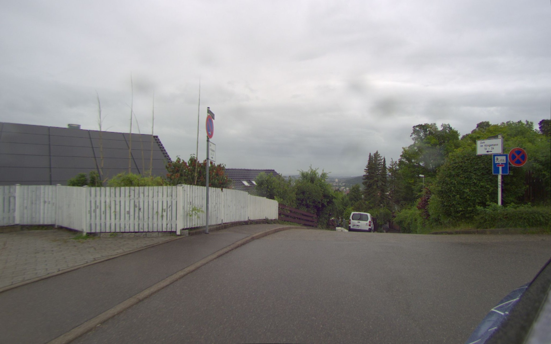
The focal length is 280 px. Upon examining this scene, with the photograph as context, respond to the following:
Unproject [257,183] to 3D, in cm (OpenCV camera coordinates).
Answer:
(-74, 77, 1494)

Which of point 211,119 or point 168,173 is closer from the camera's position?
point 211,119

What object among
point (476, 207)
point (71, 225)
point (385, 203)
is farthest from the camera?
point (385, 203)

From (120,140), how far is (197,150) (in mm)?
11102

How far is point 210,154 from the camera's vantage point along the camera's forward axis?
7.46m

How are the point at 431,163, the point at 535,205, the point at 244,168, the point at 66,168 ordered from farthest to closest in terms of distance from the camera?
1. the point at 431,163
2. the point at 244,168
3. the point at 66,168
4. the point at 535,205

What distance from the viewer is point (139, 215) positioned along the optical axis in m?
6.42

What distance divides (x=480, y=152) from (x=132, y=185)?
10673mm

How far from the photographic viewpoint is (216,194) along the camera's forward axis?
7985mm

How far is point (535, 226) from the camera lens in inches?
315

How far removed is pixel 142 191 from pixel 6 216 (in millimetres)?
3971

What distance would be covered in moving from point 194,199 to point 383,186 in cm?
6643

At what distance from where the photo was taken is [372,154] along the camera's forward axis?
6958 centimetres

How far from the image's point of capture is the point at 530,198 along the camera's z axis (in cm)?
1020

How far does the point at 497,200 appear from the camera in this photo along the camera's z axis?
9508 millimetres

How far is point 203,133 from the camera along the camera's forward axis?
23.5 ft

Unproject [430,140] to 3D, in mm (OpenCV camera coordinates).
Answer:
(40221, -7038, 72433)

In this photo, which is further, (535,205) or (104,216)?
(535,205)

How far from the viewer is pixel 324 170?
22593mm

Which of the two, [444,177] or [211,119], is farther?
[444,177]

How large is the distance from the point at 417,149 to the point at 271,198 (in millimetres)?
72042

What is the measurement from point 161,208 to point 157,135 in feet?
42.7

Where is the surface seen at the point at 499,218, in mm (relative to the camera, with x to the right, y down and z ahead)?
(6943, 1447, 8680)
